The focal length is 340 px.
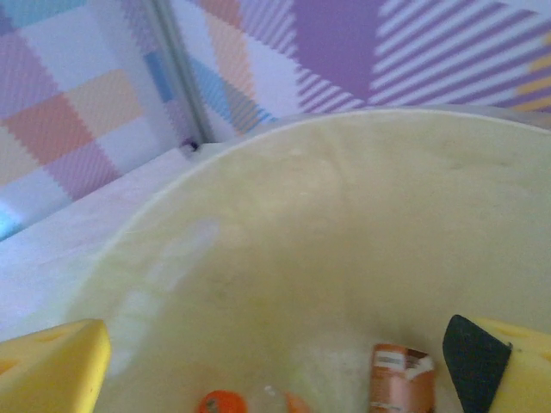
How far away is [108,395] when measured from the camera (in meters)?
0.152

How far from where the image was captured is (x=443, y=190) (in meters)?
0.186

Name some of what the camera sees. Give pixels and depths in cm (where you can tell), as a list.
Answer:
- orange cap (222, 403)
- brown-labelled bottle (400, 374): 30.1 cm
- bin (328, 242): 23.5 cm

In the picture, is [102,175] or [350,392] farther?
[102,175]

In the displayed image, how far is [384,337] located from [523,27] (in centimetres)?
27.7

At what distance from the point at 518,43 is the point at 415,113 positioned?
0.051 meters

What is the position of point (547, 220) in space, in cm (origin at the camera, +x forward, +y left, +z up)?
(15.9, -13.1, -0.6)

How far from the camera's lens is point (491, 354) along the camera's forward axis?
2.95 inches

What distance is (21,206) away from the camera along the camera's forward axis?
0.538 m

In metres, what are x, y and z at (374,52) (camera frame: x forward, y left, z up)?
(0.221, -0.068, 0.103)

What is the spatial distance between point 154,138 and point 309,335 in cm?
44.6

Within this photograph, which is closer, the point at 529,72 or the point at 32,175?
the point at 529,72

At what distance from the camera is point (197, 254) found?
0.194 metres

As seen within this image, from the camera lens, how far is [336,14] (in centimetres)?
23.0

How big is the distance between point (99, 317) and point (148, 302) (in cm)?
2.9

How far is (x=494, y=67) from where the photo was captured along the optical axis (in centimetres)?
16.5

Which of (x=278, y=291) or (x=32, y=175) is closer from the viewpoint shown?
(x=278, y=291)

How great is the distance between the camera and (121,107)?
0.543 metres
